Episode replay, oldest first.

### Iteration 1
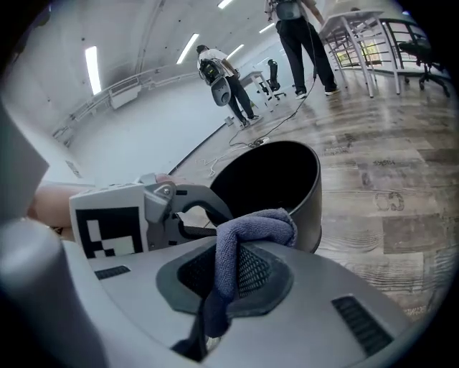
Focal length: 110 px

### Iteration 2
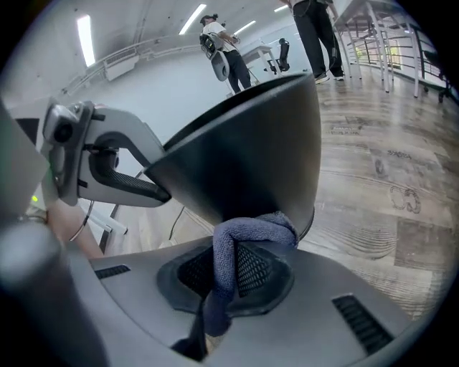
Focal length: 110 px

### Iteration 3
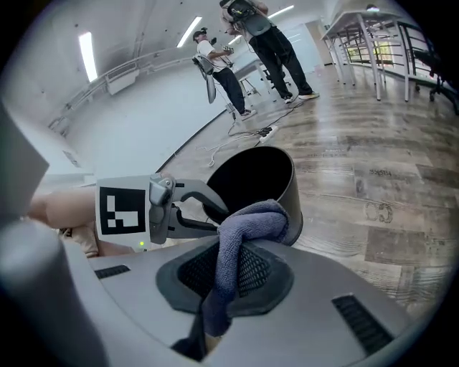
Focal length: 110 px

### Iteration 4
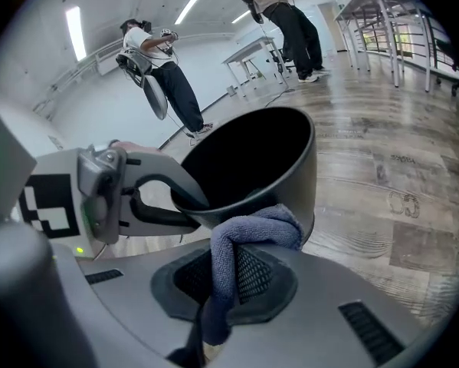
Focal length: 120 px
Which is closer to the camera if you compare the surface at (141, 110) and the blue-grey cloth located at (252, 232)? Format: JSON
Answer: {"estimate": "blue-grey cloth located at (252, 232)"}
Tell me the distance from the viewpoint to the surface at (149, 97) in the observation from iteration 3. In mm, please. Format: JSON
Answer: {"estimate_mm": 2327}
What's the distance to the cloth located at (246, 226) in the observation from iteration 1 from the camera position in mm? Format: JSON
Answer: {"estimate_mm": 90}
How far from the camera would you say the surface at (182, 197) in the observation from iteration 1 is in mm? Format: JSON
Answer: {"estimate_mm": 128}
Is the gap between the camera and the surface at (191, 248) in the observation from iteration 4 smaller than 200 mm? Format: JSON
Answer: {"estimate": true}
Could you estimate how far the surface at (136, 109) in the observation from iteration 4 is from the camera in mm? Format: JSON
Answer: {"estimate_mm": 2213}
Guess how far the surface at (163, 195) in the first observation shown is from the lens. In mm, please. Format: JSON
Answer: {"estimate_mm": 104}
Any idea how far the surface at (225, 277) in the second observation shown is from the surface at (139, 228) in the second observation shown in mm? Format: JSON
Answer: {"estimate_mm": 806}
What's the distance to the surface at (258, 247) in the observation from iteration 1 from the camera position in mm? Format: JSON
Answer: {"estimate_mm": 75}
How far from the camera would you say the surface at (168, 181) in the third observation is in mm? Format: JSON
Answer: {"estimate_mm": 142}
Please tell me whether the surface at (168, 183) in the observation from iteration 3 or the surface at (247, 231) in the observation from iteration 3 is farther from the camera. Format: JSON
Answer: {"estimate": "surface at (168, 183) in the observation from iteration 3"}
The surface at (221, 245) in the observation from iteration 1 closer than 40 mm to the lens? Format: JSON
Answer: {"estimate": false}
